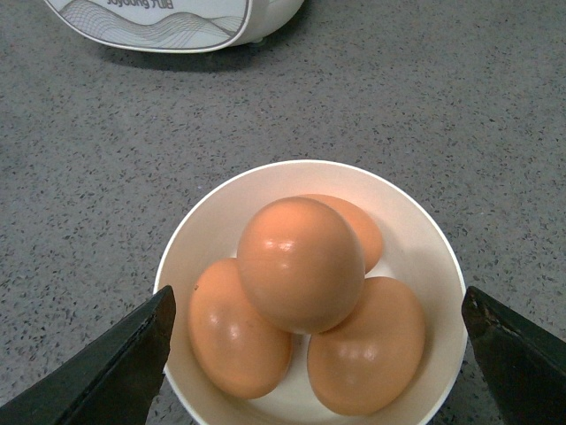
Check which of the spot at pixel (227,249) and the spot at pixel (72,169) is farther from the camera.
spot at pixel (72,169)
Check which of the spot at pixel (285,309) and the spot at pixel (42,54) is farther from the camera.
spot at pixel (42,54)
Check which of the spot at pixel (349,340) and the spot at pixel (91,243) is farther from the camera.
spot at pixel (91,243)
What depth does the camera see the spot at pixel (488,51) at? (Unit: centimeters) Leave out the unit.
27.2
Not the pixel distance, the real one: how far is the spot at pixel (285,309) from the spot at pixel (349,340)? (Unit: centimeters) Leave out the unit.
3.1
